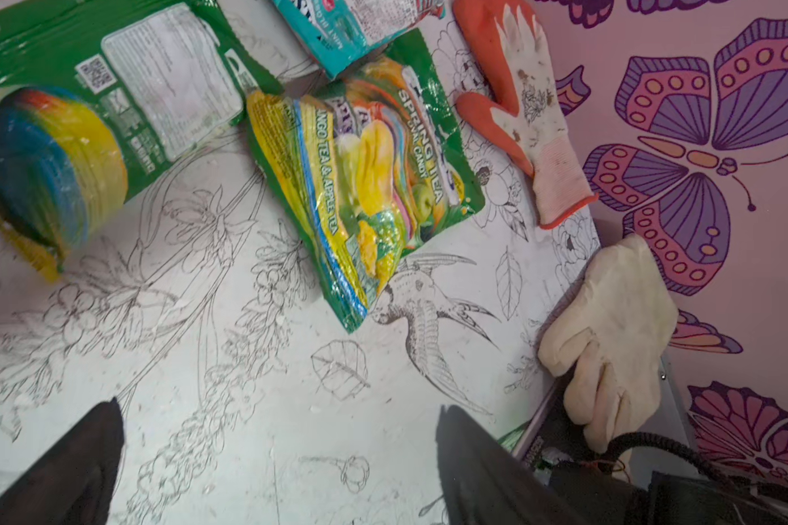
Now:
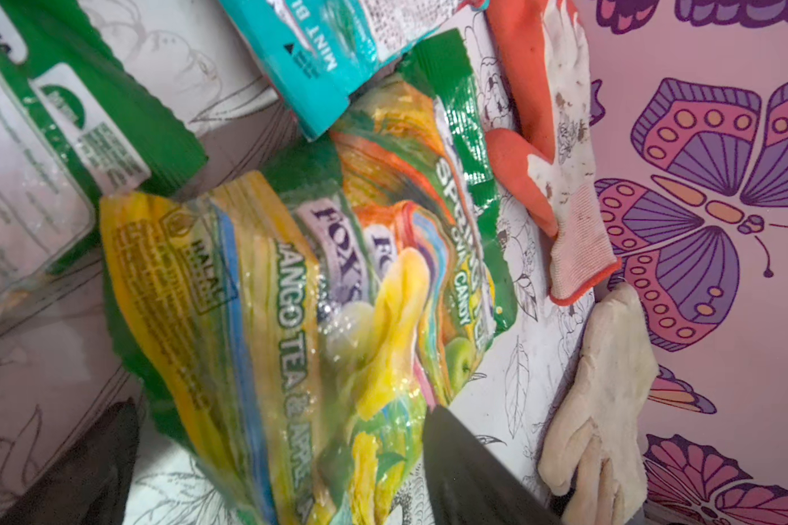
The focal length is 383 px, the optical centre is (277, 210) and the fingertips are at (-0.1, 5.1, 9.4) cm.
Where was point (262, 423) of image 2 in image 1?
[312, 176]
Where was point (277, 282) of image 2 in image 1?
[315, 119]
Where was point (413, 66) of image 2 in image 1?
[393, 49]
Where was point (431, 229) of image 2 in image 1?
[392, 116]
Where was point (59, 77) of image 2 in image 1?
[230, 54]
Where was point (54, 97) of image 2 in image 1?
[230, 60]
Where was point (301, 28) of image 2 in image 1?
[325, 30]
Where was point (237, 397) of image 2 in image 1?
[301, 166]
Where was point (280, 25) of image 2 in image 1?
[314, 29]
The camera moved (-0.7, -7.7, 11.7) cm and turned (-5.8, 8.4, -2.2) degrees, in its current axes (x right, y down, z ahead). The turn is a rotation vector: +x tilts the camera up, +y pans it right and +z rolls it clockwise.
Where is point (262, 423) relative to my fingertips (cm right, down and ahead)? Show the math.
Match in image 1: (312, 176)
Lens distortion: small
With the camera's turn undone = (312, 176) rotated by (5.8, -8.4, 2.2) degrees = (258, 137)
Disparity in y = 137 − 423 = -286 px
Pixels from centre = 137 − 210 = -73 px
Depth = (focal length × move down − pixels from centre × move ahead) ÷ disparity = (383 × (-7.7) − (-73) × 11.7) ÷ (-286) = (-2949.1 − (-854.1)) ÷ (-286) = -2095 ÷ (-286) = 7.3 cm
Right of the camera ≈ -0.3 cm
Down from the camera ≈ 3.8 cm
Offset = (right, down, depth) − fingertips = (-0.3, 3.8, 7.3) − (-0.1, 5.1, 9.4) = (-0.2, -1.3, -2.1) cm
Would the fingertips close on that exact spot? no
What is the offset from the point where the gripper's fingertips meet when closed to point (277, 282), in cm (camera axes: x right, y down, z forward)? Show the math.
Match in image 1: (315, 119)
Lens distortion: small, but non-square pixels can throw off triangulation
Depth by eye ≈ 7.8 cm
Right of the camera = (x − centre x) × depth ÷ focal length = (277 − 277) × 7.8 ÷ 383 = 0.0 cm
Down from the camera = (y − centre y) × depth ÷ focal length = (282 − 210) × 7.8 ÷ 383 = 1.5 cm
Offset = (right, down, depth) − fingertips = (0.0, 1.5, 7.8) − (-0.1, 5.1, 9.4) = (0.1, -3.6, -1.6) cm
Would the fingertips close on that exact spot? no
